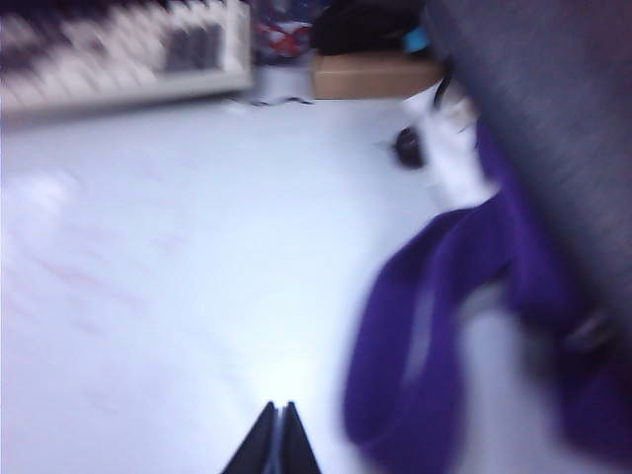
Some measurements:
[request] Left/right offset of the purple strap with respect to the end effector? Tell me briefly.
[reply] Roughly 0.081 meters right for the purple strap.
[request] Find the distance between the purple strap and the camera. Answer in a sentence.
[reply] The depth is 0.218 meters.
